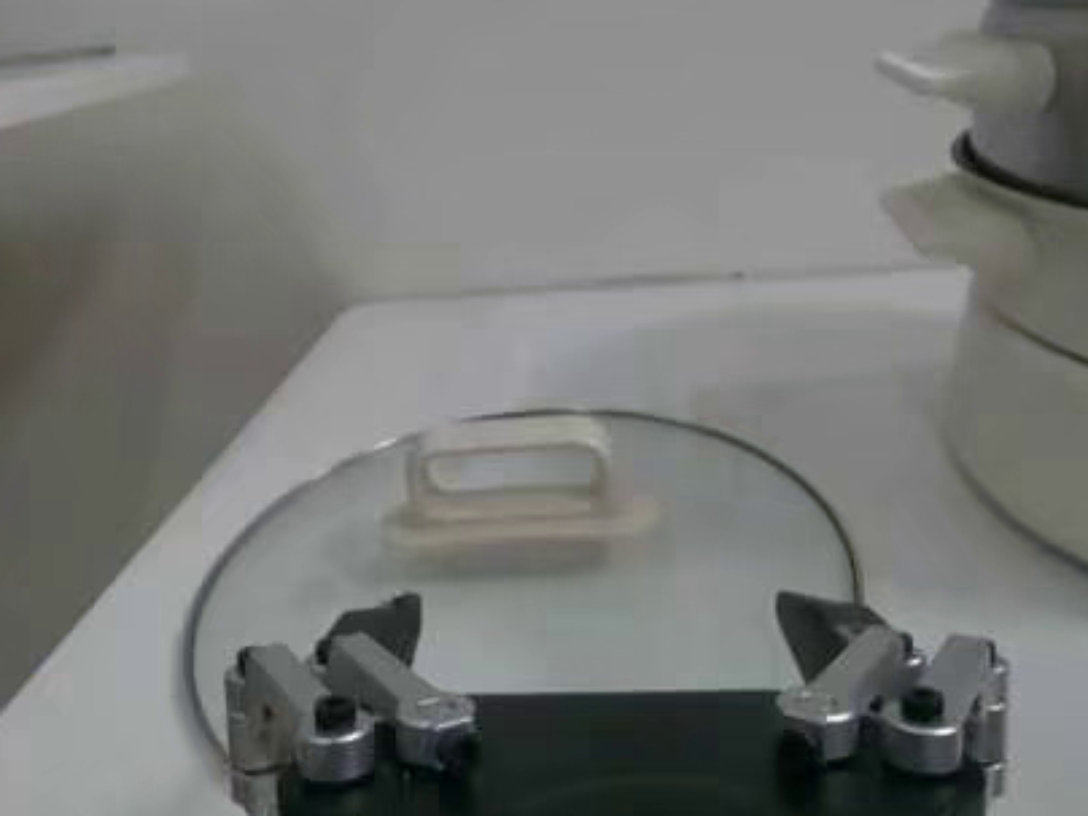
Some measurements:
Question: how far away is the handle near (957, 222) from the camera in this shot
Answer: approximately 0.348 m

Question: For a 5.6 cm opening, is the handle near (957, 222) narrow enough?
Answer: yep

